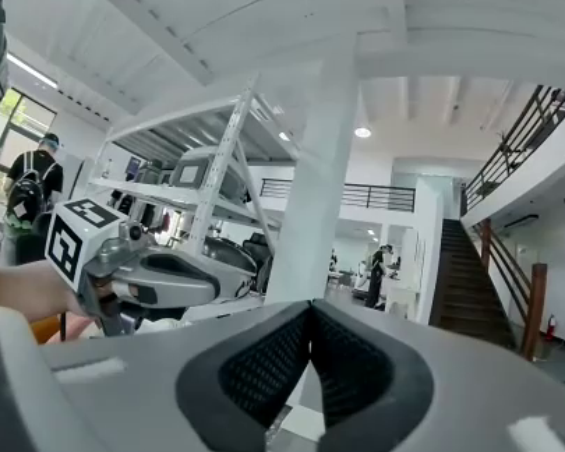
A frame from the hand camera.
> What's the distance from my viewpoint to the spot at (239, 156)? Reply in plain English.
Close to 80 centimetres.
> Depth to the spot at (382, 142), please. Reply in plain English.
620 centimetres.
> How far is the spot at (409, 142) from me, looking through this camera? Reply in plain English.
574 centimetres from the camera.
> For this image, is the camera closer to the spot at (368, 35) or not, when compared with the spot at (198, 35)? True or false?
true
> Which is at less depth: the spot at (289, 222) or the spot at (297, 48)? Reply in plain English.
The spot at (289, 222) is closer.
> What is the Euclidean distance between the spot at (239, 156) and the spot at (198, 35)? Reply in plain English.
It comes to 166 centimetres.
